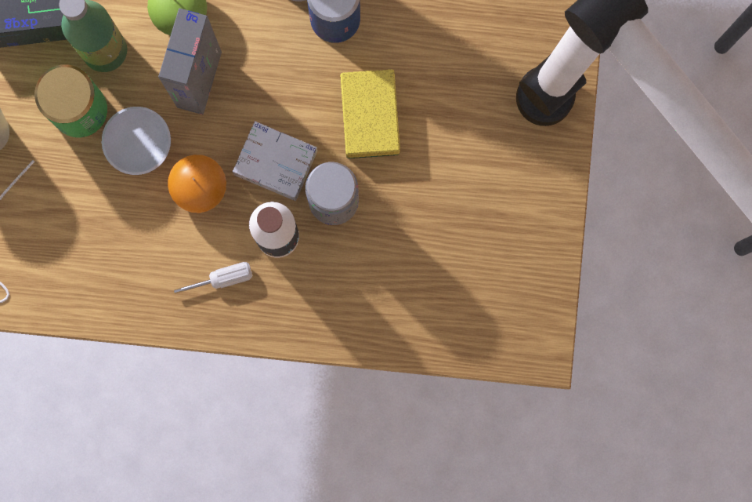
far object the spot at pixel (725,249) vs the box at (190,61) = spot at pixel (725,249)
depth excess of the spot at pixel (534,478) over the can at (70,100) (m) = 0.9
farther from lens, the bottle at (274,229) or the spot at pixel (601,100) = spot at pixel (601,100)
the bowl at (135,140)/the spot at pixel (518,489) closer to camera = bowl at (135,140)
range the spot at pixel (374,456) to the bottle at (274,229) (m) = 1.1
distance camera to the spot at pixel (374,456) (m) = 2.9
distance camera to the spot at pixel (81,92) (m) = 2.0
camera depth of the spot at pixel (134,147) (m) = 2.1
